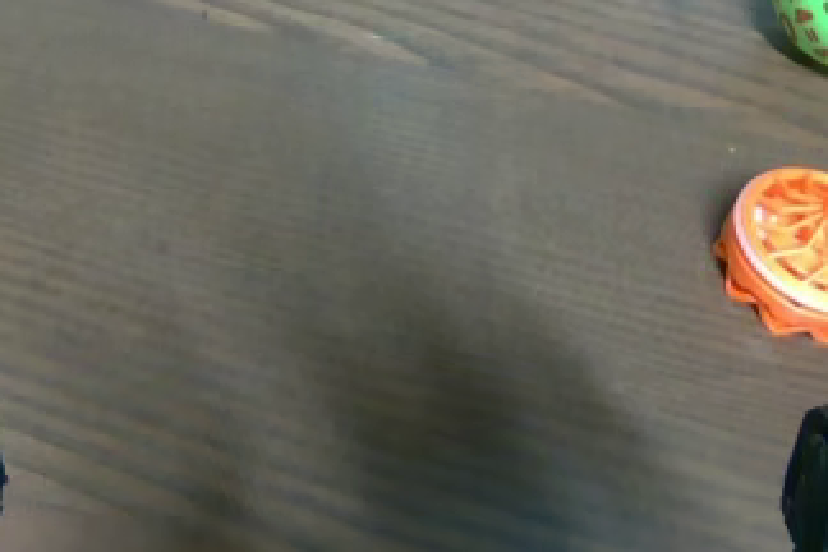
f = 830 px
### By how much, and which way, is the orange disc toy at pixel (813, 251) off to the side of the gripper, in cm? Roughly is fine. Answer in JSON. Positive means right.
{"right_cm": 13}

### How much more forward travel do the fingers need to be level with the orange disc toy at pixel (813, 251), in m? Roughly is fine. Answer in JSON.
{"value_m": 0.14}

